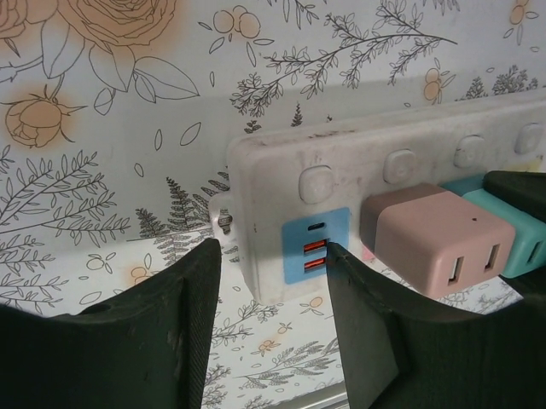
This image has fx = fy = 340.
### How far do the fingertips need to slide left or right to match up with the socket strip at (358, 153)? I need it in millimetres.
Approximately 36 millimetres right.

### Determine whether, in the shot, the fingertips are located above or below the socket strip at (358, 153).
In the shot, the fingertips are below the socket strip at (358, 153).

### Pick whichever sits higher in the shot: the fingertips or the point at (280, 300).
The fingertips are higher in the shot.

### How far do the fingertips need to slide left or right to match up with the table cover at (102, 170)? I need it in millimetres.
Approximately 70 millimetres left.

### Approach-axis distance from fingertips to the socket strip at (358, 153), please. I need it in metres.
Close to 0.026 metres.

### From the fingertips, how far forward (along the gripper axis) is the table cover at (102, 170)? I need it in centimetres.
1.6 centimetres forward.

